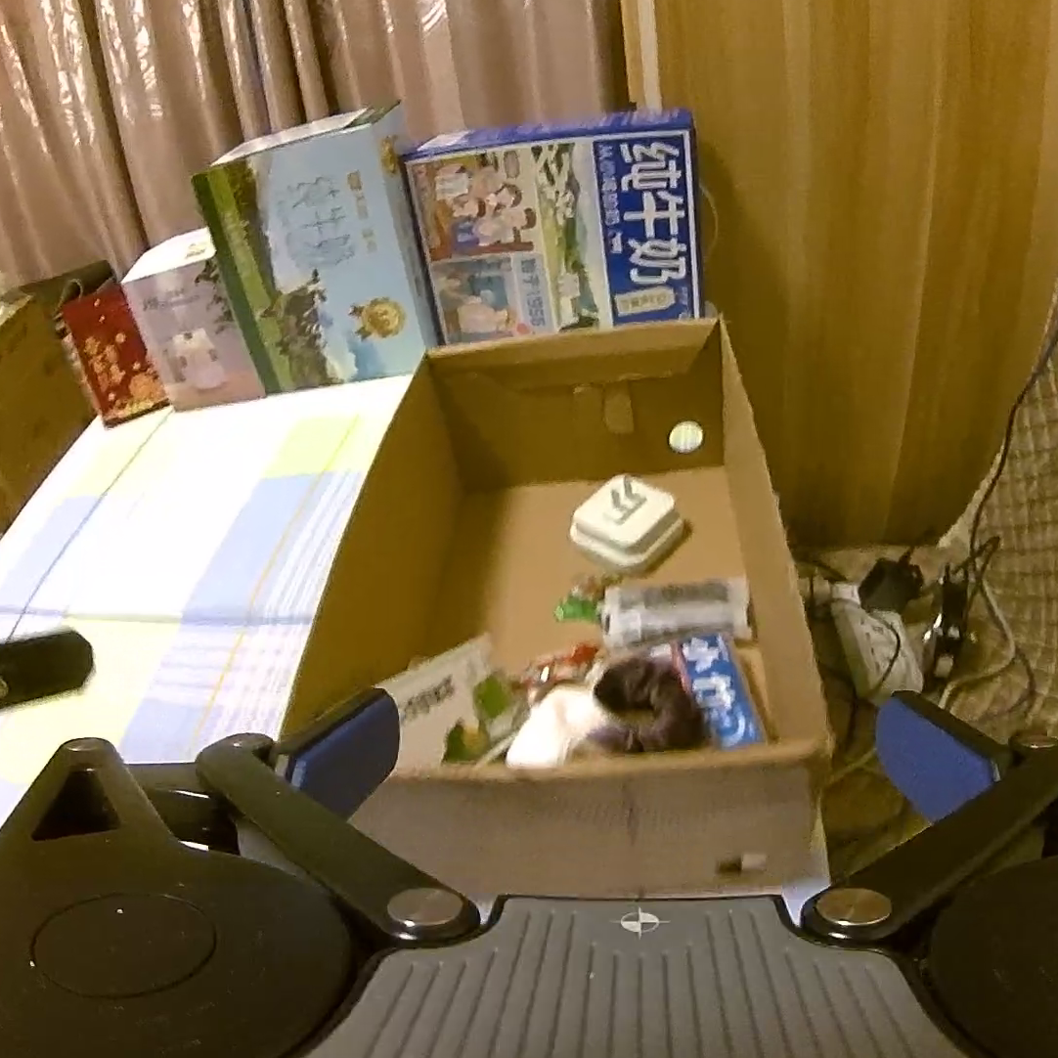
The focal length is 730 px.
the white charger est. width	6.7 centimeters
sensor-to-white charger distance	49.1 centimeters
the cardboard box at pixel x=306, y=212 distance from viewpoint	61.1 centimeters
